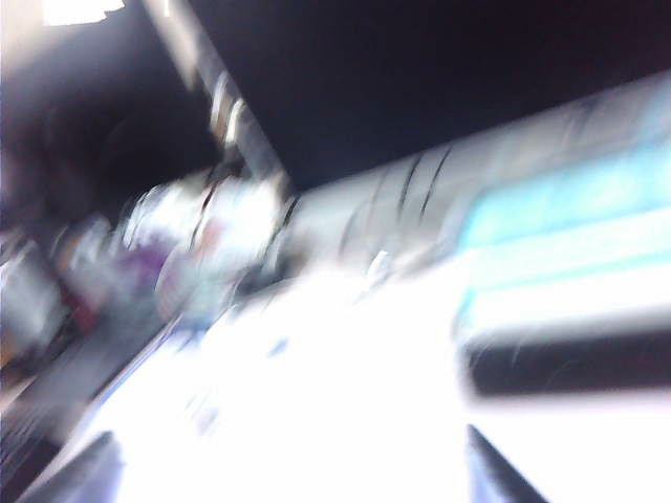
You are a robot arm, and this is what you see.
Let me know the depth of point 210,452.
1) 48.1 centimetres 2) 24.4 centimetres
1
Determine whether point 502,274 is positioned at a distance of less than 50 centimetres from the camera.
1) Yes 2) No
1
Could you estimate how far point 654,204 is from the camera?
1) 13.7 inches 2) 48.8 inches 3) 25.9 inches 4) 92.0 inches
1
